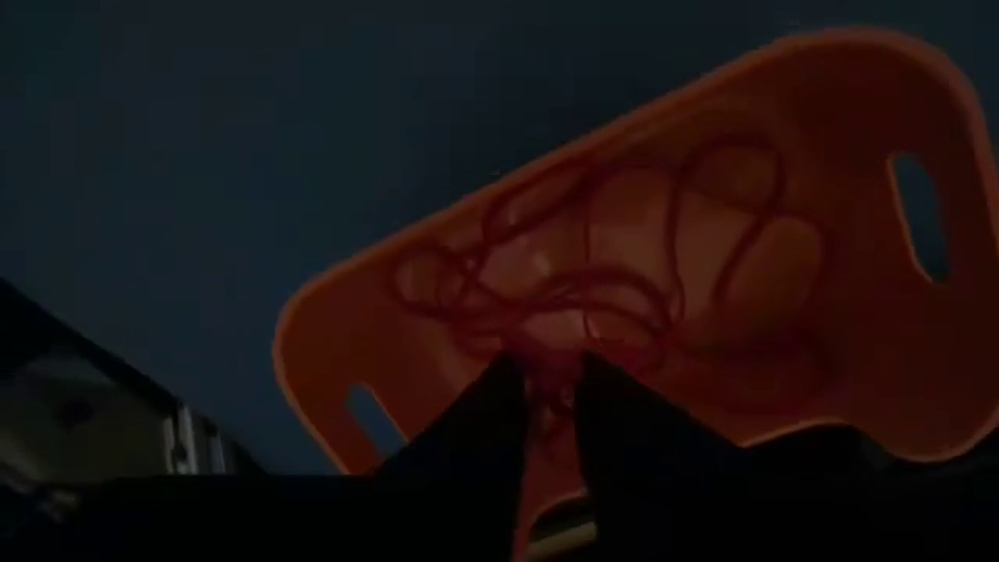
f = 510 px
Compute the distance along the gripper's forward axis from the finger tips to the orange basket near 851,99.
0.6 in.

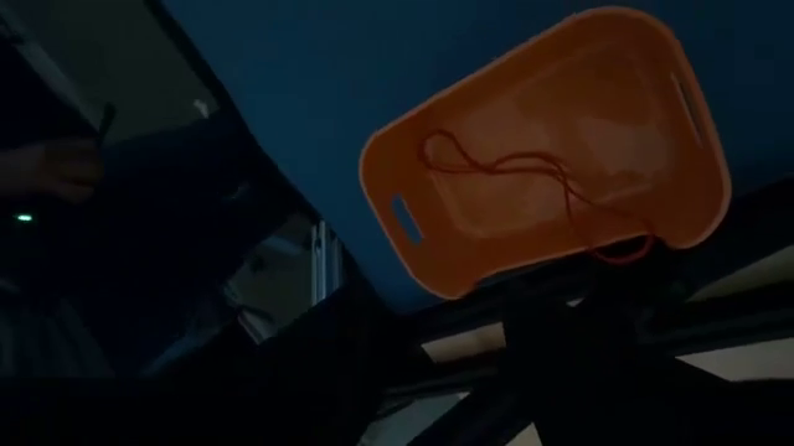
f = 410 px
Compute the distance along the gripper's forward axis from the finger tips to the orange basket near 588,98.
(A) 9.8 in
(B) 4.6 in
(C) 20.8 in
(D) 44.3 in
(B)

